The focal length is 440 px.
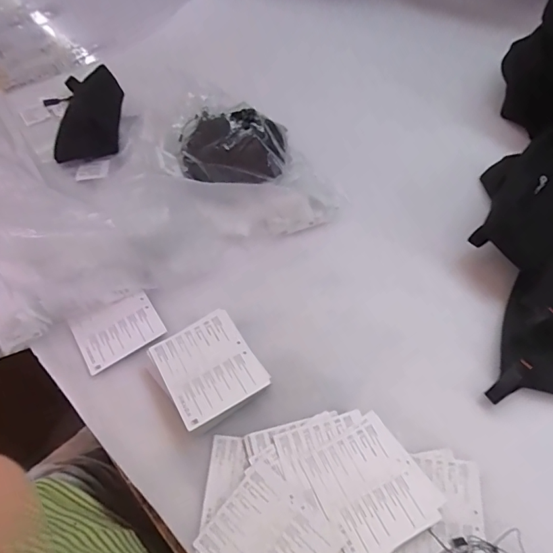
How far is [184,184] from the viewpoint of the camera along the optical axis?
49.7 cm

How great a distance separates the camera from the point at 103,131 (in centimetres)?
65.5

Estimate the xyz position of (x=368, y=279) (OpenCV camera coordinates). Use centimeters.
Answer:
(11.3, 0.4, 54.1)

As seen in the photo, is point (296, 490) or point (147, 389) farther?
point (147, 389)

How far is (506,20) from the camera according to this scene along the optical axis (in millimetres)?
1097

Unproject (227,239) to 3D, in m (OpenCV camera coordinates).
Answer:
(-0.060, -0.044, 0.534)

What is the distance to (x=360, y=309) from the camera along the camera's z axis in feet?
1.75

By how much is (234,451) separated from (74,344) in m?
0.22

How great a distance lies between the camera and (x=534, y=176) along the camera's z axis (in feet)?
1.66

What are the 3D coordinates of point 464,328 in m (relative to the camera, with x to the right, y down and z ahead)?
(0.223, 0.061, 0.521)

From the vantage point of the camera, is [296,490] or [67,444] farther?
[67,444]

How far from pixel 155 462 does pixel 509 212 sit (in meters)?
0.48

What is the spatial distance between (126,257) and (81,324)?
0.09m

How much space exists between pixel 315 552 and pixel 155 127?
51.3 centimetres

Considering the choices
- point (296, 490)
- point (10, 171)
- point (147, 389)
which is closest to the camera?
point (296, 490)

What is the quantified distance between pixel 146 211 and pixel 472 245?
39.0 cm

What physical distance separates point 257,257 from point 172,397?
0.646 ft

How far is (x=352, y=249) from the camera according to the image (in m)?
0.55

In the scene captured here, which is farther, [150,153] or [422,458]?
[150,153]

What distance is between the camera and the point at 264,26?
90.7 centimetres

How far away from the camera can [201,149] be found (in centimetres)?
57.1

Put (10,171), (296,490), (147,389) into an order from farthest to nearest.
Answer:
(10,171), (147,389), (296,490)

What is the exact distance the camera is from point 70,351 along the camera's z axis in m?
0.49
